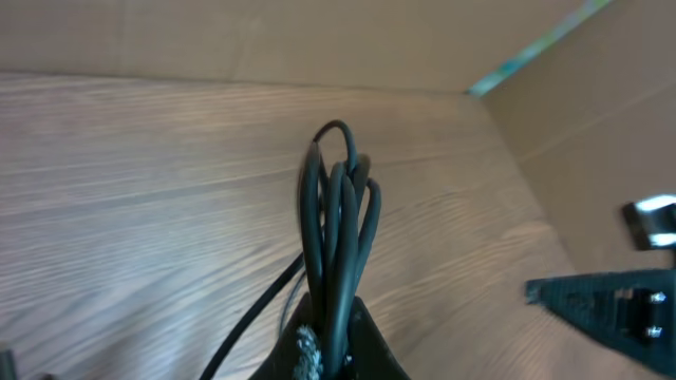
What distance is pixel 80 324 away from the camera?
31.0 centimetres

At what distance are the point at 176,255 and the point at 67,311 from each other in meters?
0.104

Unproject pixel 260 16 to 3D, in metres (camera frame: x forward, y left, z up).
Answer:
(0.431, 0.100, 0.221)

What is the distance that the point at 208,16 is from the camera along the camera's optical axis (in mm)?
401

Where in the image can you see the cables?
(338,232)

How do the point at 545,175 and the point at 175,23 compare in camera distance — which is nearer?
the point at 175,23

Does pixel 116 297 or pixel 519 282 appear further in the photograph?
pixel 519 282

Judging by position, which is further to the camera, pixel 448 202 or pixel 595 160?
pixel 595 160

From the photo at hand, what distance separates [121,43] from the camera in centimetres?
38.7

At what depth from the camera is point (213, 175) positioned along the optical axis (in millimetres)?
443

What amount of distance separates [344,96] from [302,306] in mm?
610

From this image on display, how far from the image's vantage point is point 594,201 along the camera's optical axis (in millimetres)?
820

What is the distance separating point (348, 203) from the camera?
0.099m

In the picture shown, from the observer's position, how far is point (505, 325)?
624mm

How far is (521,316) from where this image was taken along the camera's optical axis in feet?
2.165

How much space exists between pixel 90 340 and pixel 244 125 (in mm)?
315

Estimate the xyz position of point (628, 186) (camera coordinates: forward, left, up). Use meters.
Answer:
(0.765, -0.654, 0.011)

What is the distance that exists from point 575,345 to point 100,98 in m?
0.948
